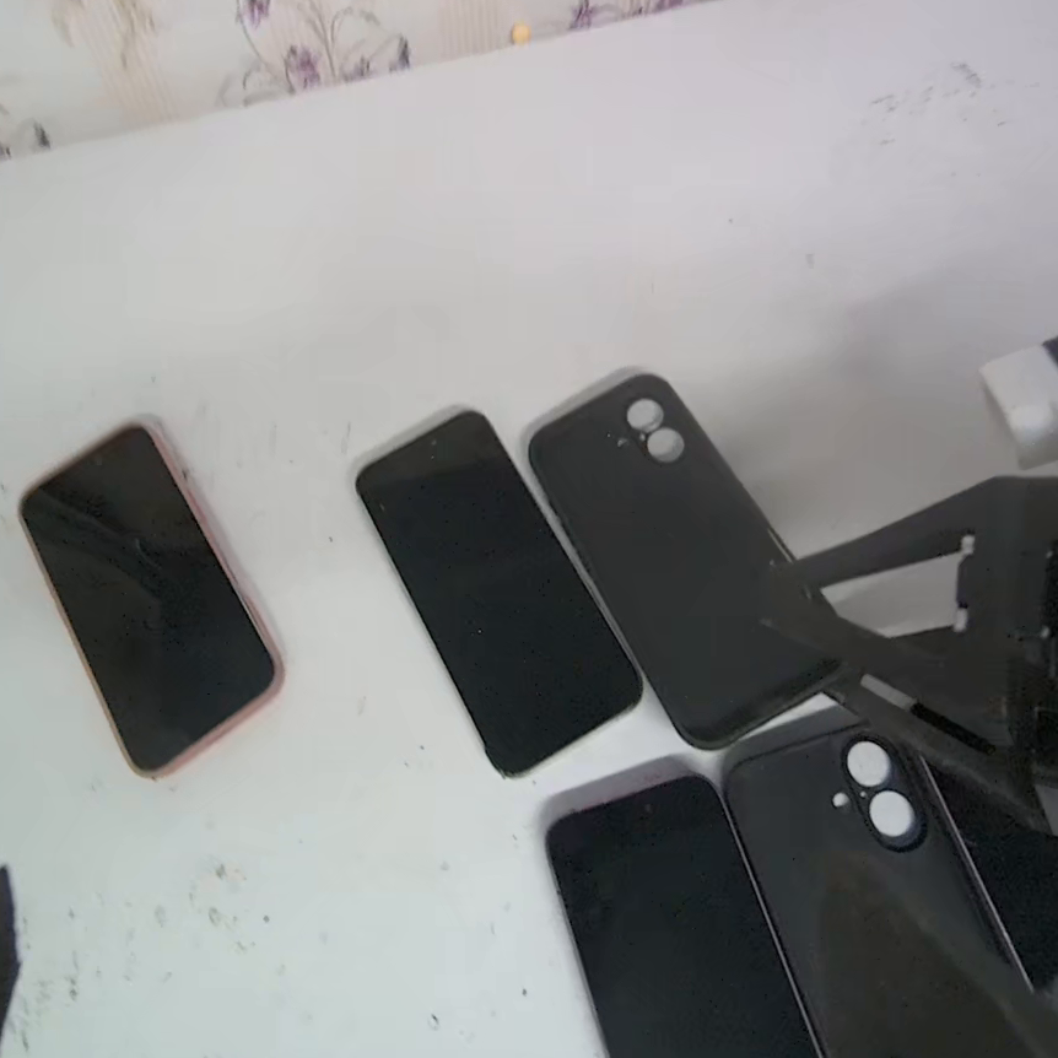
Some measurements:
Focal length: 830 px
With the gripper fingers opening to 3cm, is the pink-cased phone at (x=150, y=594) too wide to fit between them?
Answer: Yes
For a robot that picked up the bare phone at (x=494, y=594), which way would it carry it to reach the pink-cased phone at (x=150, y=594), left or right in the frame?
Answer: left
Reply with right or left: which side of the bare phone at (x=494, y=594) is the black case at (x=659, y=557) on in the image?
Answer: right
Estimate the width of the bare phone at (x=494, y=594): is it above 12cm?
Answer: No
